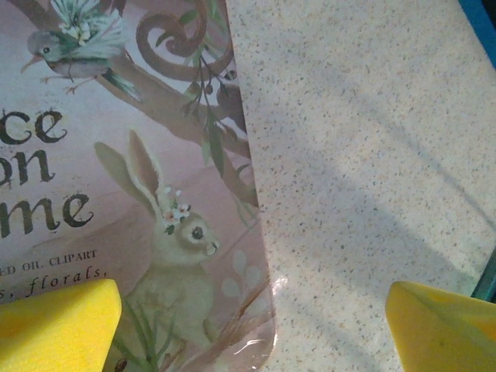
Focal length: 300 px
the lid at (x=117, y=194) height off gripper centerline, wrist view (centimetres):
up: 2.3
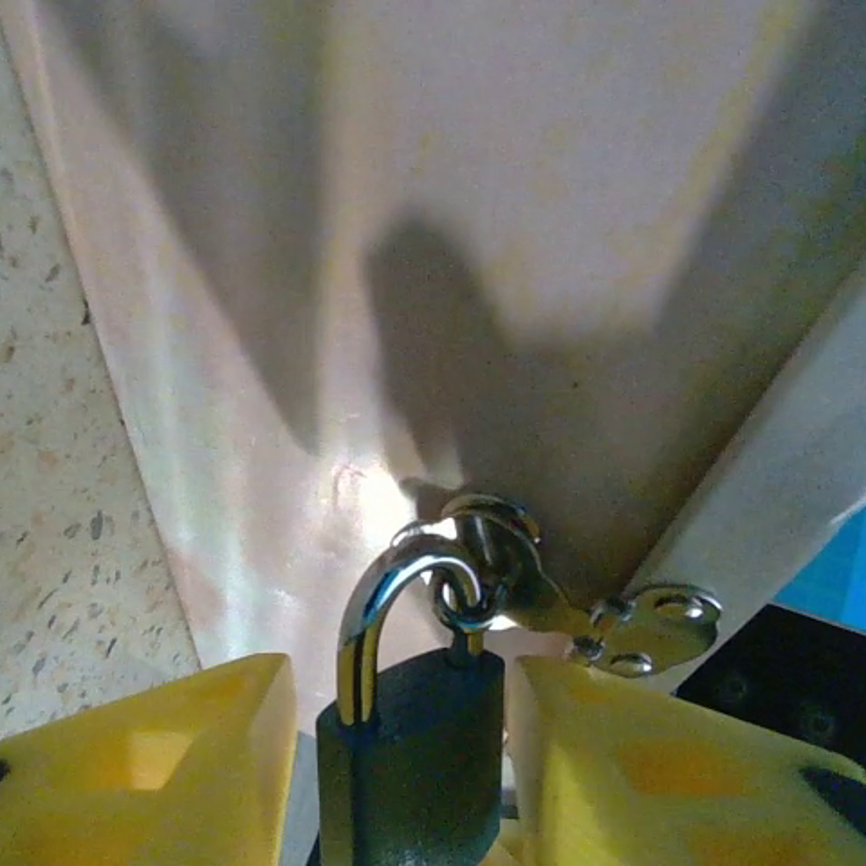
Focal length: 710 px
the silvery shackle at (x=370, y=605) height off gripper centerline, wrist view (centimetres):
up: 2.1
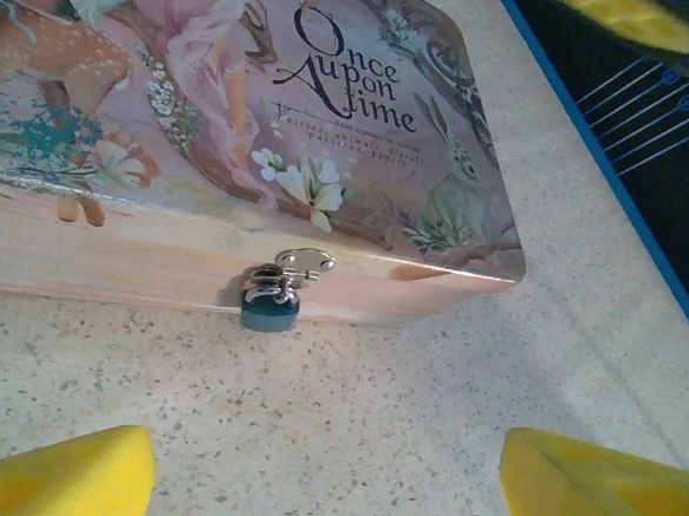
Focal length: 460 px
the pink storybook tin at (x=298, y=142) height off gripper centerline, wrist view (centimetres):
up: 4.2
